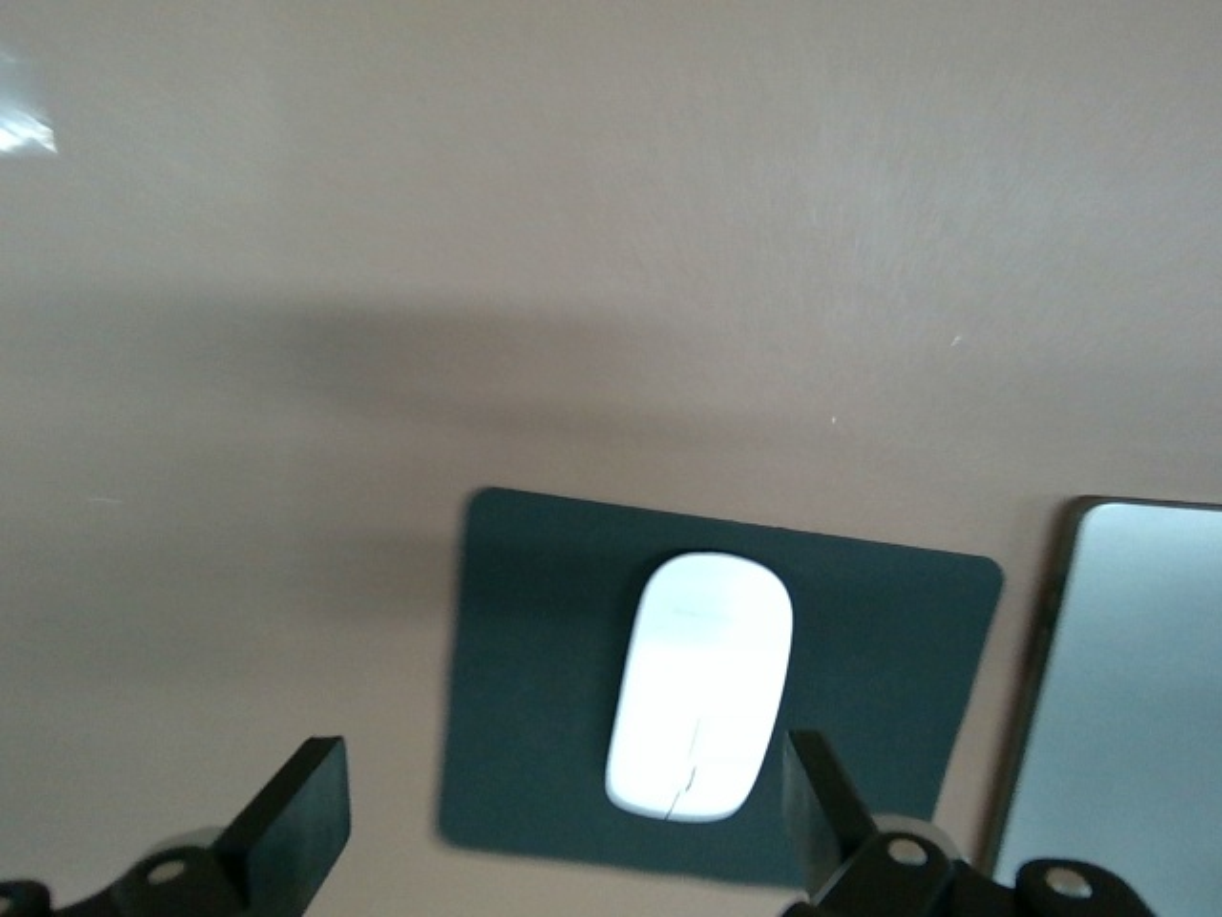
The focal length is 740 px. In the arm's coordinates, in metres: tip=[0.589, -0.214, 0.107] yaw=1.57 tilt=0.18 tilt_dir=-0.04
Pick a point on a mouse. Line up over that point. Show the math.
Mouse: at (699, 686)
Where the gripper would land: (590, 552)
Gap right in the picture ≈ 0.039 m
Gap up in the picture ≈ -0.048 m
Picture right, in the arm's axes = (cos(yaw), sin(yaw)) = (cos(1.57), sin(1.57)) = (0.001, 1.000)
Picture up, in the arm's axes = (-sin(yaw), cos(yaw)) = (-1.000, 0.001)
Move = gap right × picture right + gap up × picture up = 0.039 × (0.001, 1.000) + (-0.048) × (-1.000, 0.001) = (0.048, 0.039) m
Target = tip + move = (0.589, -0.214) + (0.048, 0.039) = (0.637, -0.175) m
Length of the move = √(0.048² + 0.039²) = 0.062 m
Lined up already (within 0.02 m)? 0.062 ≥ 0.02, so no
